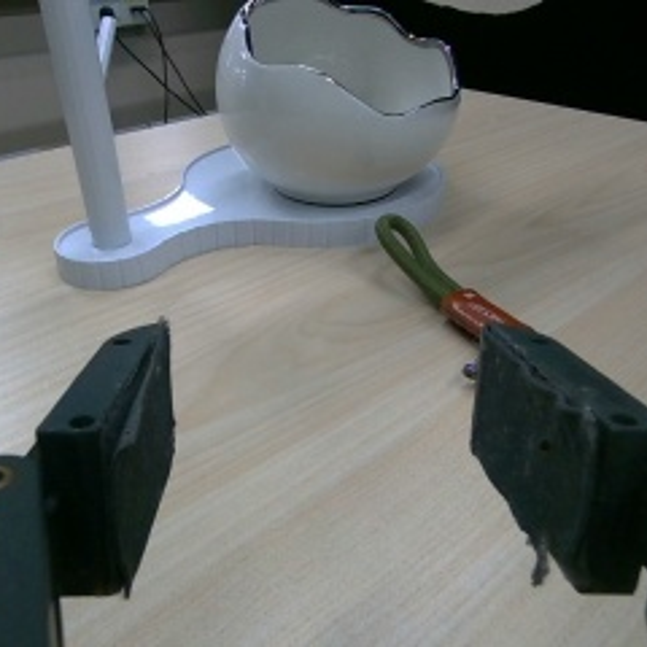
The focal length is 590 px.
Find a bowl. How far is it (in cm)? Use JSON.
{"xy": [338, 87], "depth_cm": 26.8}
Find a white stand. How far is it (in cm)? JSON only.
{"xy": [225, 211], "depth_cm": 31.8}
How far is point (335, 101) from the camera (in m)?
0.271
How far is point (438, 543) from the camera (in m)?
0.160
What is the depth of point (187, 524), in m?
0.167
